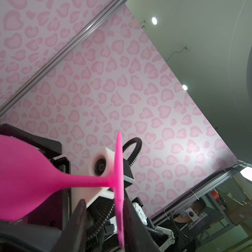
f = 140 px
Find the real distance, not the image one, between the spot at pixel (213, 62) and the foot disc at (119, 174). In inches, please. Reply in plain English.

Straight-line distance, the spot at pixel (213, 62) to the foot disc at (119, 174): 98.4 inches.

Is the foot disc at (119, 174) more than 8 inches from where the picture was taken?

No

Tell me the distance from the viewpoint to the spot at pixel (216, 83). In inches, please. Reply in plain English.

The z-distance from the camera to the spot at pixel (216, 83) is 91.5 inches.

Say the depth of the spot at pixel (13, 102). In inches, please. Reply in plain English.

Looking through the camera, the spot at pixel (13, 102) is about 29.3 inches away.

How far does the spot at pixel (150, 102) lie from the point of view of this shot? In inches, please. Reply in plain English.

From the look of it, the spot at pixel (150, 102) is 32.7 inches from the camera.

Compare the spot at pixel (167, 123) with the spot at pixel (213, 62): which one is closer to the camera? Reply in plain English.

Of the two, the spot at pixel (167, 123) and the spot at pixel (213, 62), the one nearest the camera is the spot at pixel (167, 123).

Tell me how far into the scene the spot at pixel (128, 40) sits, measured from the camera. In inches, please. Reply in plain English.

The distance between the camera and the spot at pixel (128, 40) comes out to 31.2 inches.

